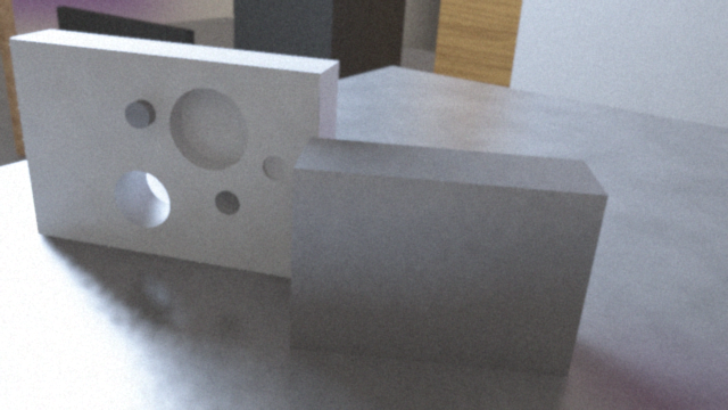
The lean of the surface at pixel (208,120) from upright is 0 deg.
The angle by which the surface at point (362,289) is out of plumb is 0 deg.
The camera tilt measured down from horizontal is 23 deg.
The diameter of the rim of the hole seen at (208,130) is 2 inches.
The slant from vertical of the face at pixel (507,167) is 90 deg.
